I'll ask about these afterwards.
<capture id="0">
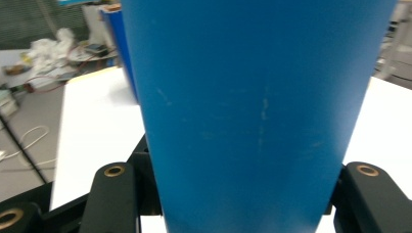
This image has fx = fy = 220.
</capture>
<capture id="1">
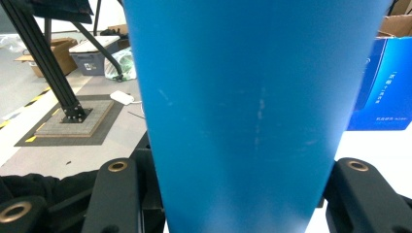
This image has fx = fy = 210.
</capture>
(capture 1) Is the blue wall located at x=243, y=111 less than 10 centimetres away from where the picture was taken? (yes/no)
Yes
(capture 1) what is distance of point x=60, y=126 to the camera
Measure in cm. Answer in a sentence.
The distance from the camera to point x=60, y=126 is 154.3 centimetres.
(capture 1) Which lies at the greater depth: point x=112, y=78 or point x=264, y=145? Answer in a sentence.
Given point x=112, y=78 and point x=264, y=145, the farther one from the lens is point x=112, y=78.
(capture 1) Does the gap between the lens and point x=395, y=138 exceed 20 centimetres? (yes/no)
Yes
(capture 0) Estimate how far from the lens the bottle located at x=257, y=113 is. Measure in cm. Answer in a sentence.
The bottle located at x=257, y=113 sits 4.5 centimetres from the camera.
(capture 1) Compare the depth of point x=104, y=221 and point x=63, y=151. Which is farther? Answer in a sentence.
Between point x=63, y=151 and point x=104, y=221, the one that lies farther from the camera is point x=63, y=151.
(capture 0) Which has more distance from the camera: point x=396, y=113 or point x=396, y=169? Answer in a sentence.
For point x=396, y=169 versus point x=396, y=113, the deeper object is point x=396, y=113.
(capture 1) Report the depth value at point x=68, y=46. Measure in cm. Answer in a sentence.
The distance from the camera to point x=68, y=46 is 231.6 centimetres.
